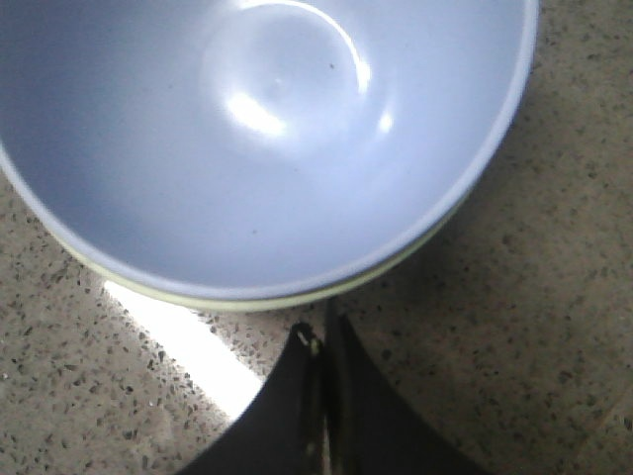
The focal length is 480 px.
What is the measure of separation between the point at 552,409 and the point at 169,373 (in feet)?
0.390

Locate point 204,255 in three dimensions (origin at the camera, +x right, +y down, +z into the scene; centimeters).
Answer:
(-3.0, 0.7, 12.3)

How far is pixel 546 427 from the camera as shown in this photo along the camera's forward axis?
14.5 cm

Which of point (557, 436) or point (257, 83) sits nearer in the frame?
point (557, 436)

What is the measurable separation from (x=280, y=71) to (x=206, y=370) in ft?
0.341

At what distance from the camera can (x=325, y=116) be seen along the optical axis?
0.164 m

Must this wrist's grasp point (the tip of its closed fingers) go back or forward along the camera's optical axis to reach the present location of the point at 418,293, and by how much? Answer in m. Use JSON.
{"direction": "forward", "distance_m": 0.041}

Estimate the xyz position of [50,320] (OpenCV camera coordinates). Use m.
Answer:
(-0.091, 0.031, 0.165)

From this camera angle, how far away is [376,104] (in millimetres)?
160

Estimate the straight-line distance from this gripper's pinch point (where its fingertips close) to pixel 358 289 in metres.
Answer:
0.046

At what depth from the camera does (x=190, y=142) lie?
156mm

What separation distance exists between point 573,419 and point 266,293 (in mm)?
105

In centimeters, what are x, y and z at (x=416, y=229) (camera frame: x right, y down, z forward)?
(2.1, 0.0, 10.5)

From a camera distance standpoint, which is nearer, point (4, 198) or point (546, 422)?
point (546, 422)

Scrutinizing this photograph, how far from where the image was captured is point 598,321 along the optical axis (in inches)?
6.01

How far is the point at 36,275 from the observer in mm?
170

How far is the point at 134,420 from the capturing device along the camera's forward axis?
6.07 inches

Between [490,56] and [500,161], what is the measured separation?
0.062 m

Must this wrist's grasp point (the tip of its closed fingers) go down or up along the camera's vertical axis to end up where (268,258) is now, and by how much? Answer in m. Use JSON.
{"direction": "up", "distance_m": 0.024}

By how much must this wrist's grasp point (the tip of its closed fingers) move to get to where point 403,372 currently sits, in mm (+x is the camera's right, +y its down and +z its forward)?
(25, 14, 35)

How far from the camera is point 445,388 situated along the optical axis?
15.0 cm

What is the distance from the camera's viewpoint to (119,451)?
0.152 metres

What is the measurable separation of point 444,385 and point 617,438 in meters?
0.051

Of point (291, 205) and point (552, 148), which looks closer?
point (291, 205)

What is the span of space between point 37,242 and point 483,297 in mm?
155
